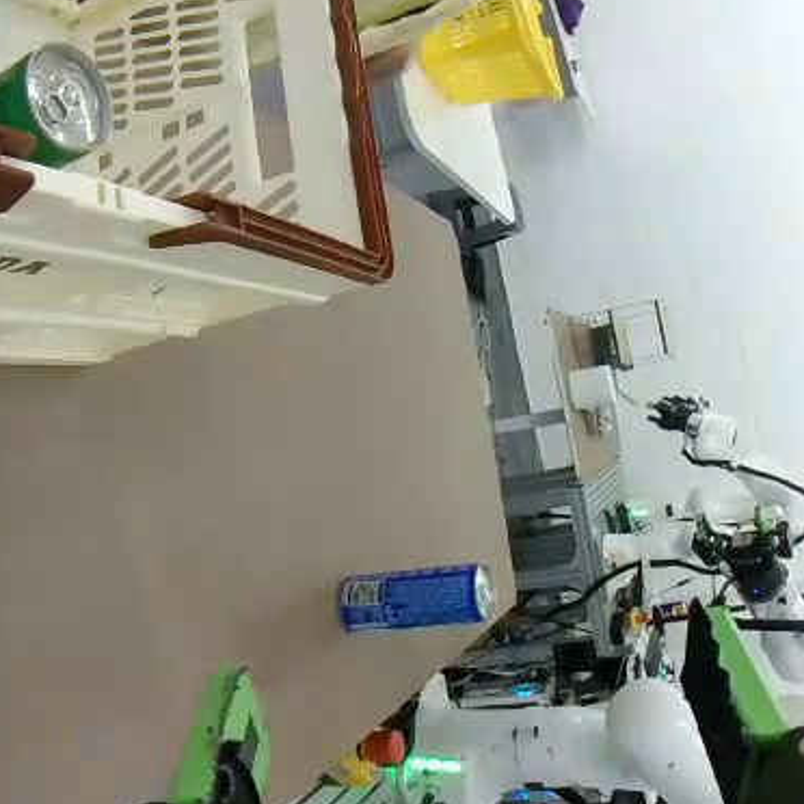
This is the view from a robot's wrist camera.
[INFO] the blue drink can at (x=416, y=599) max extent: 139 mm
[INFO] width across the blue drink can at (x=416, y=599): 50 mm
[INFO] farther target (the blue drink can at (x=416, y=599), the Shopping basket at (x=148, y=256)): The blue drink can
